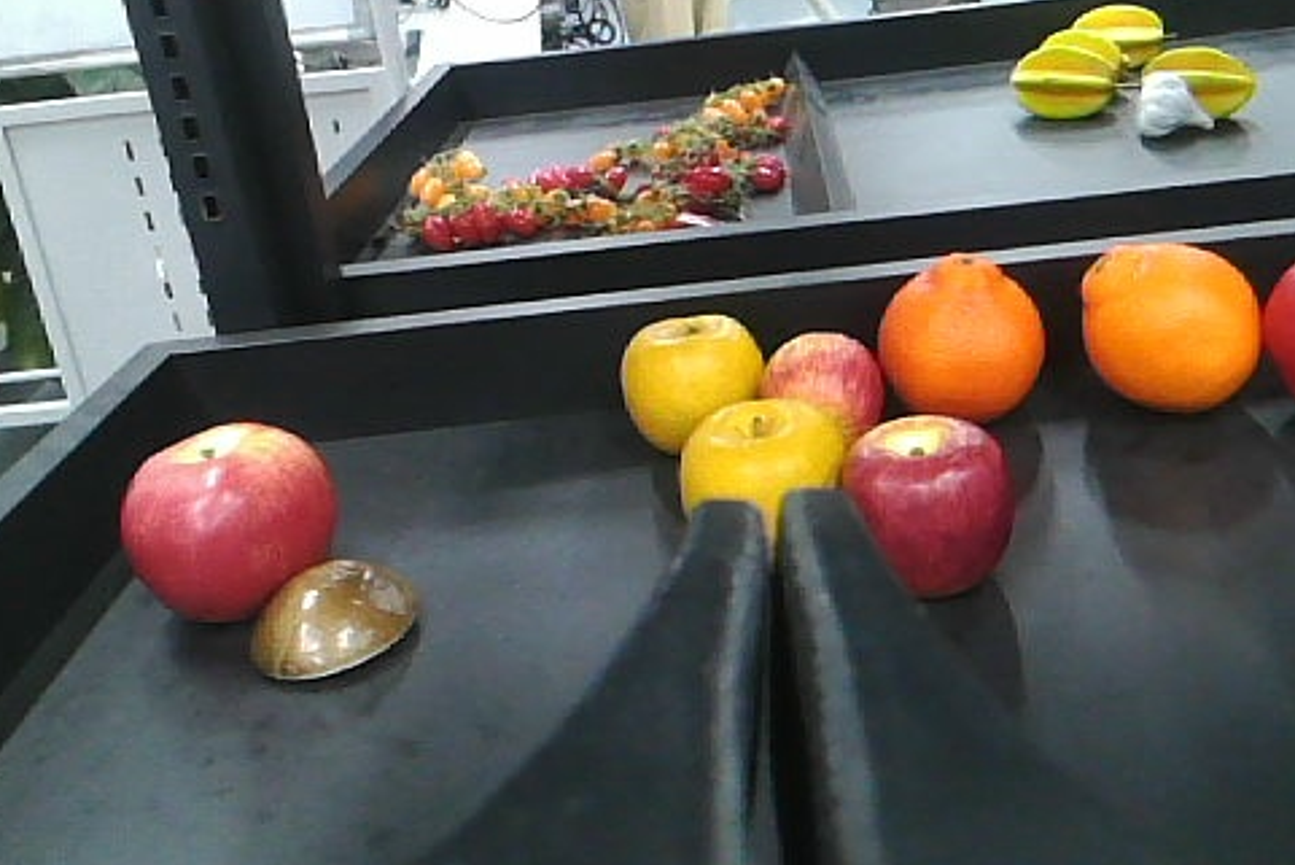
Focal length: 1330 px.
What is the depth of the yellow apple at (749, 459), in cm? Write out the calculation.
Real size ≈ 7.6 cm
Edges: (686, 442), (837, 484)
Apparent size = √((837 - 686)² + (484 - 442)²) = 157 px
Distance = focal length × real size / apparent size = 1330 × 7.6 / 157 = 64.4 cm
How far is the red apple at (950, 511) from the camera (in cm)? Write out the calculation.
Real size ≈ 8.2 cm
Edges: (893, 418), (989, 575)
Apparent size = √((989 - 893)² + (575 - 418)²) = 184 px
Distance = focal length × real size / apparent size = 1330 × 8.2 / 184 = 59.3 cm
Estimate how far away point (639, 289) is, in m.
0.920
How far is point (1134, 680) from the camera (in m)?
0.545
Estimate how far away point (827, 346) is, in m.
0.741
